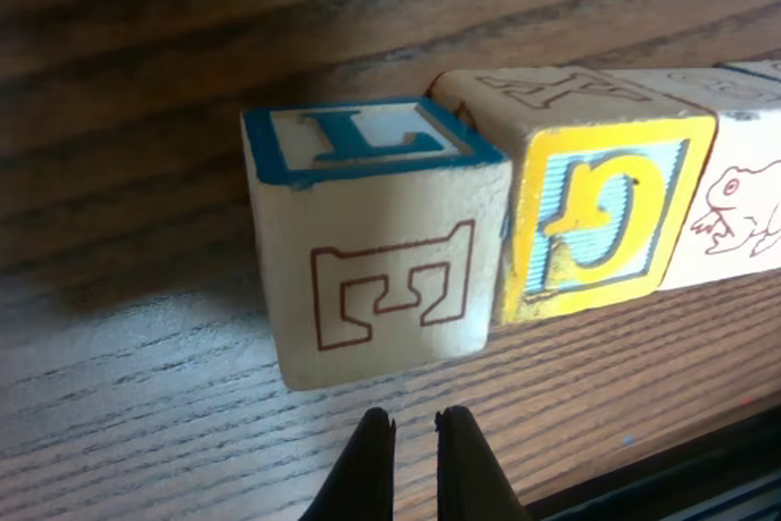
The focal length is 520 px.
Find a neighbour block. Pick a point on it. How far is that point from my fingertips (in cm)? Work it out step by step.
Where the fingertips would meet: pixel (403, 435), depth ≈ 9.5 cm
Neighbour block: pixel (380, 181), depth ≈ 5.6 cm
Ahead = object depth − fingertip depth = 5.6 − 9.5 = -3.9 cm
Right of the fingertips ≈ -0.2 cm
Down from the fingertips ≈ -4.1 cm
Total distance = √(ahead² + right² + down²) = √((-3.9)² + (-0.2)² + (-4.1)²) = 5.7 cm
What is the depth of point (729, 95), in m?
0.077
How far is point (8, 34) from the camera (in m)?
0.062
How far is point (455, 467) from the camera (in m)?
0.070
